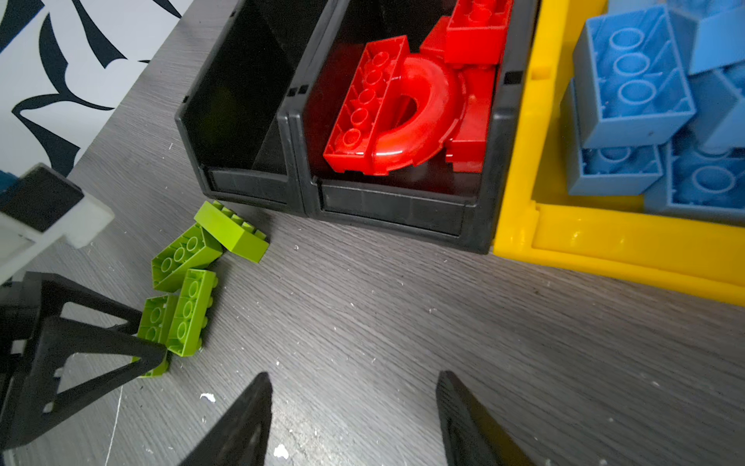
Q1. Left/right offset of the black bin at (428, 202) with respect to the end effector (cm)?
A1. Right 4.0 cm.

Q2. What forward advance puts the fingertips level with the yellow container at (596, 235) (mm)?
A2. 37 mm.

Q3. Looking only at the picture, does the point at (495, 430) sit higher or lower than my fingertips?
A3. Lower.

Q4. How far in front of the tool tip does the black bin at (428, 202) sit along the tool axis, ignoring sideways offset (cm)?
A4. 7.3 cm.

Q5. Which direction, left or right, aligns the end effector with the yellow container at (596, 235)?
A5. Right.

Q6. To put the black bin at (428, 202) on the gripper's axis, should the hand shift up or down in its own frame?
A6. Up.

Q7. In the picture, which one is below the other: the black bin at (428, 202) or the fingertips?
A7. The fingertips.

